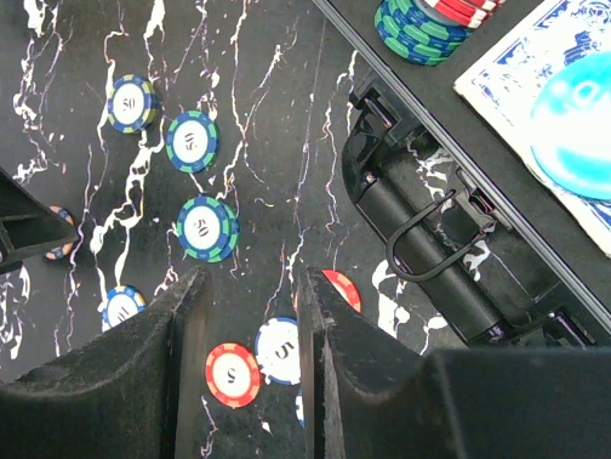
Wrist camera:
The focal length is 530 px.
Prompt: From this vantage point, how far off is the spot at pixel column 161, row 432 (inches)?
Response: 3.7 in.

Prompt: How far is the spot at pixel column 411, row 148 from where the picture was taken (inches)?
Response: 11.1 in.

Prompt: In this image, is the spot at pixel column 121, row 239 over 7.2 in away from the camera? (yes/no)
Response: Yes.

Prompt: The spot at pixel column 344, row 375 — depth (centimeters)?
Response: 7.3 cm.

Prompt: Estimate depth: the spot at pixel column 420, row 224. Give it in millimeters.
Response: 259 mm.

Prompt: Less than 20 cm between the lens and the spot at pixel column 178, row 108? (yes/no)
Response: No.

